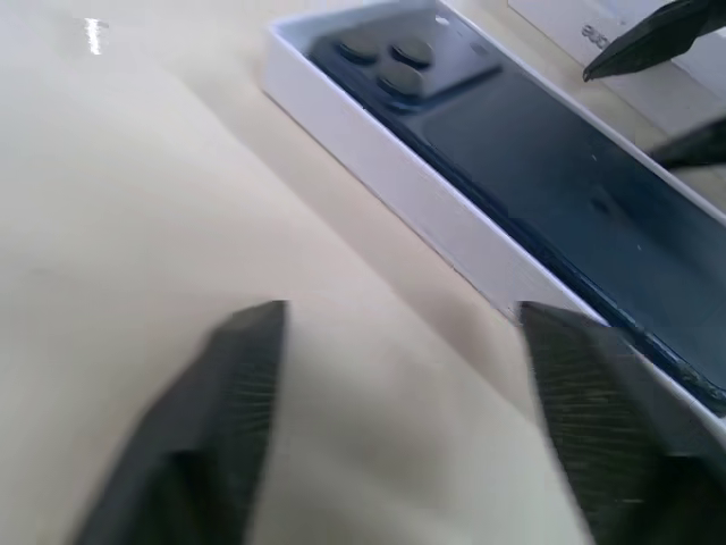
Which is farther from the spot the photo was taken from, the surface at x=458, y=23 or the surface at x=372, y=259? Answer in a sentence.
Of the two, the surface at x=458, y=23 and the surface at x=372, y=259, the farther is the surface at x=458, y=23.
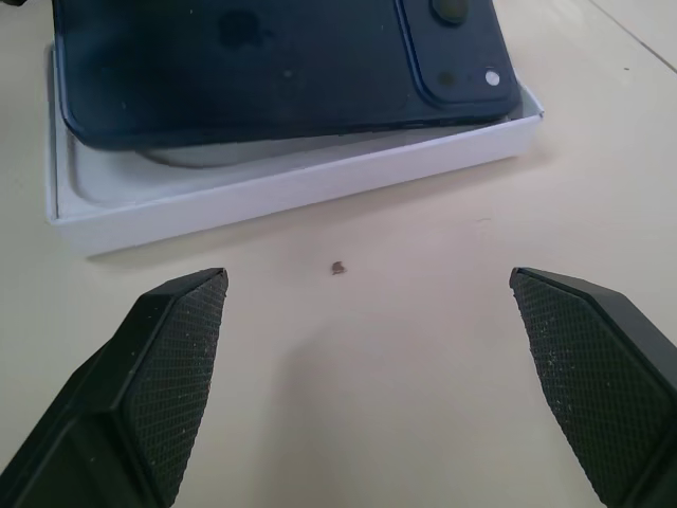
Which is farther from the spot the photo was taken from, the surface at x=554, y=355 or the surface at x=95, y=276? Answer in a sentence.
Of the two, the surface at x=554, y=355 and the surface at x=95, y=276, the farther is the surface at x=95, y=276.
